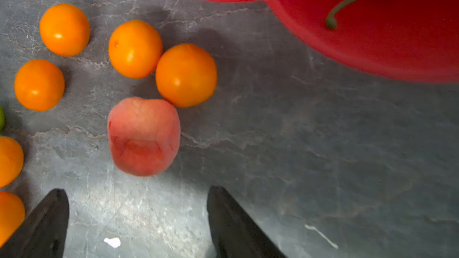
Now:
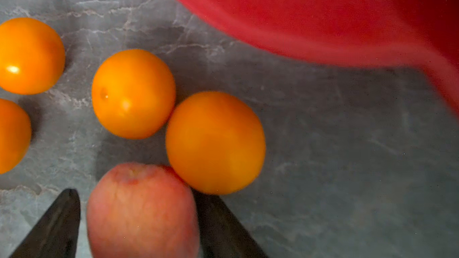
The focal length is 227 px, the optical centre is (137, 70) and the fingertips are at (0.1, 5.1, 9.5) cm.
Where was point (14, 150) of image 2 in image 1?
[55, 92]
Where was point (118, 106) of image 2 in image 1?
[125, 51]
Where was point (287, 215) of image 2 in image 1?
[240, 132]
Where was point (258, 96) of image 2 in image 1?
[219, 52]
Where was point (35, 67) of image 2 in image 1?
[72, 35]
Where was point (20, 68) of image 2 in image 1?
[62, 35]
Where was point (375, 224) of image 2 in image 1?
[296, 132]
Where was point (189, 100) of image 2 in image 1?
[170, 50]
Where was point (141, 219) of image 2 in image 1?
[145, 114]
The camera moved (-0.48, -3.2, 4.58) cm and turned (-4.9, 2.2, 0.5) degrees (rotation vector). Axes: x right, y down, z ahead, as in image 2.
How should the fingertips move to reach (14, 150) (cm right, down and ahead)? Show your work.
In image 1: (55, 92)
Lens distortion: small
Without the rotation = (55, 92) rotated by (4.9, -2.2, -0.5) degrees = (46, 73)
Parallax in y = 73 - 150 = -77 px
Pixels from centre = 73 - 70 = 3 px
Depth = (focal length * move down - pixels from centre * move ahead) / parallax = (227 * (-3.2) - 3 * 4.58) / (-77) = (-726.4 - 13.74) / (-77) = -740.14 / (-77) = 9.6 cm
Right of the camera ≈ -5.2 cm
Down from the camera ≈ 3.2 cm
From the fingertips = (right, down, depth) - fingertips = (-5.2, 3.2, 9.6) - (0.1, 5.1, 9.5) = (-5.3, -1.9, 0.1) cm
Between the fingers? no
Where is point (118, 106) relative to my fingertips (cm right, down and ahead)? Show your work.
In image 1: (125, 51)
Lens distortion: small
Without the rotation = (125, 51) rotated by (4.9, -2.2, -0.5) degrees = (116, 31)
Parallax in y = 31 - 106 = -75 px
Pixels from centre = 31 - 70 = -39 px
Depth = (focal length * move down - pixels from centre * move ahead) / parallax = (227 * (-3.2) - (-39) * 4.58) / (-75) = (-726.4 - (-178.62)) / (-75) = -547.78 / (-75) = 7.3 cm
Right of the camera = (x - centre x) * depth / focal length = (118 - 137) * 7.3 / 227 = -0.6 cm
Down from the camera = (y - centre y) * depth / focal length = (106 - 70) * 7.3 / 227 = 1.2 cm
From the fingertips = (right, down, depth) - fingertips = (-0.6, 1.2, 7.3) - (0.1, 5.1, 9.5) = (-0.7, -3.9, -2.2) cm
Between the fingers? no
